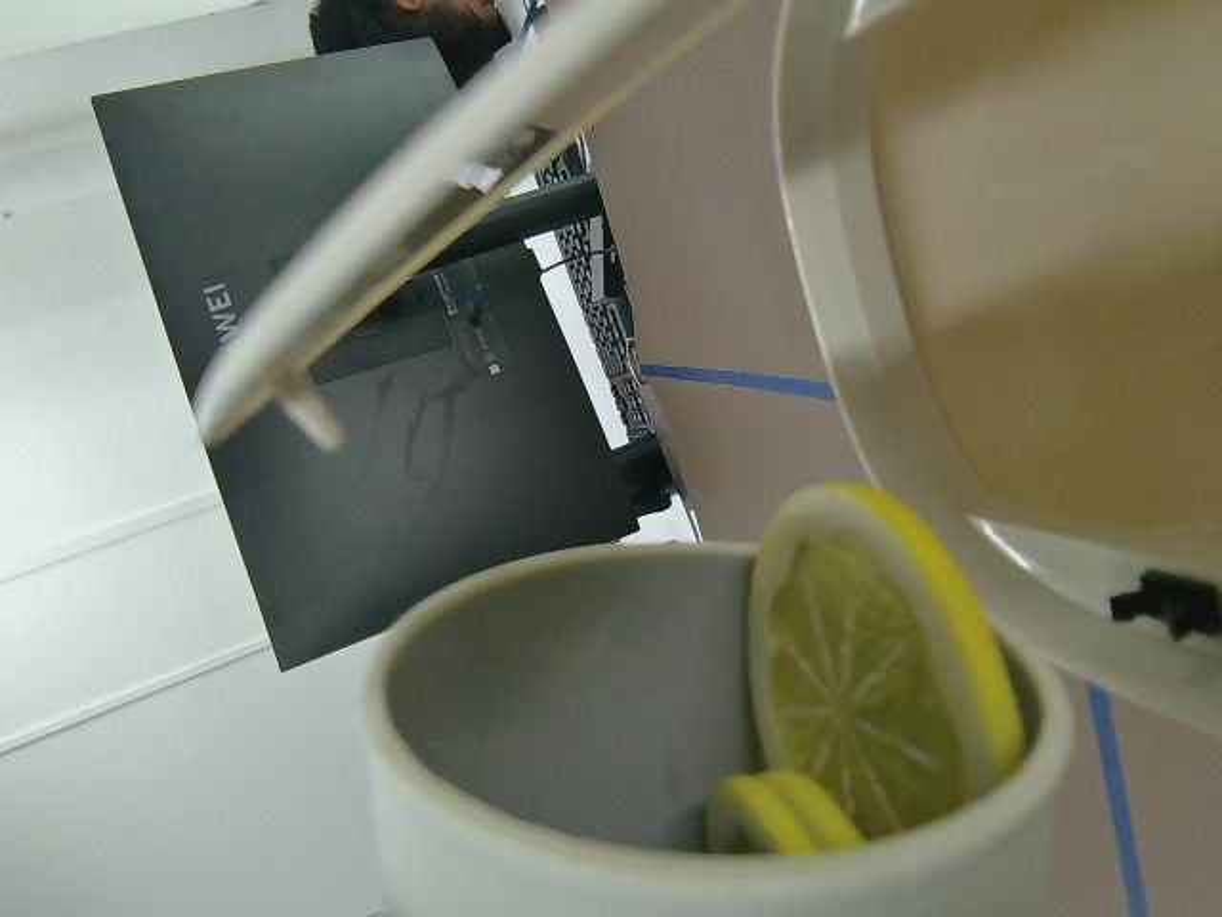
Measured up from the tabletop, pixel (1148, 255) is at 62 millimeters.
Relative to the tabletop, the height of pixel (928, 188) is 111 millimeters.
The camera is 229 millimeters above the tabletop.
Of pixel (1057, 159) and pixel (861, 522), pixel (1057, 159) is lower.
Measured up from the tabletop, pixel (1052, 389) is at 96 millimeters.
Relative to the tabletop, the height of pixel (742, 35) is 0 millimeters.
